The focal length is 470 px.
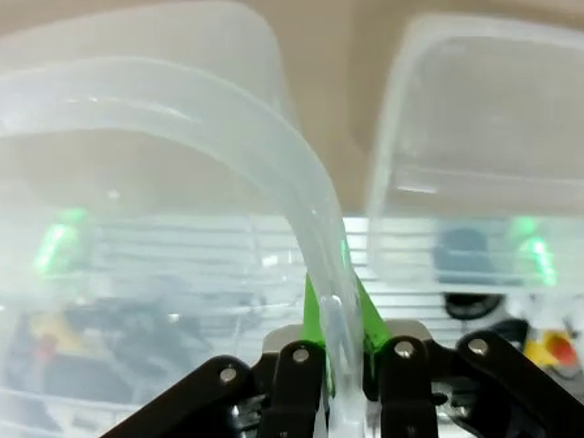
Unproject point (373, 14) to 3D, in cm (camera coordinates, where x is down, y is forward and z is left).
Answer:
(-15.0, 32.1, -5.9)

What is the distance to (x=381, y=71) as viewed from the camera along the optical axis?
0.349 meters

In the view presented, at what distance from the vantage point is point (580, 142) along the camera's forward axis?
0.372 m

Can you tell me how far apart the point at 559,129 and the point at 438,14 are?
15.6cm

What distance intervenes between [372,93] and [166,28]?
6.67 inches

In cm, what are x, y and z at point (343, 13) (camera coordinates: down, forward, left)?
(-15.0, 32.2, -3.6)

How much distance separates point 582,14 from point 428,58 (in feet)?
0.445

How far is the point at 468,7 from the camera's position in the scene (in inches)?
12.20

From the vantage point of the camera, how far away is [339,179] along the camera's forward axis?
0.415 metres

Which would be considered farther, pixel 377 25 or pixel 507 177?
pixel 507 177

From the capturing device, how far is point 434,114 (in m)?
0.368

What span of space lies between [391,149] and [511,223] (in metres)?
0.160

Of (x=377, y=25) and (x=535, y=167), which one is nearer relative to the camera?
(x=377, y=25)

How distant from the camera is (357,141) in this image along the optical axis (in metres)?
0.389

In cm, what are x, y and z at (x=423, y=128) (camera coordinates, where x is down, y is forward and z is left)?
(-7.5, 37.7, -10.8)

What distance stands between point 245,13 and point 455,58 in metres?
0.164

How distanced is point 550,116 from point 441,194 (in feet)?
0.404

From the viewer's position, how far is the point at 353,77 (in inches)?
13.92

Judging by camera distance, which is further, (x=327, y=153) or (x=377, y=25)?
(x=327, y=153)

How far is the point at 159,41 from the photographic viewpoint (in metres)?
0.339

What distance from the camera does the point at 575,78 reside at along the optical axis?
335mm
